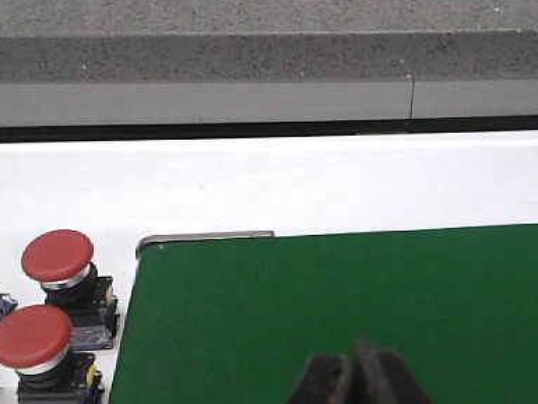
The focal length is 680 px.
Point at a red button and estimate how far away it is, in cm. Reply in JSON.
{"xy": [57, 256], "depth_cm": 37.8}
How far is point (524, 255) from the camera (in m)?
0.388
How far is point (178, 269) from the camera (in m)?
0.380
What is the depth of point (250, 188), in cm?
53.0
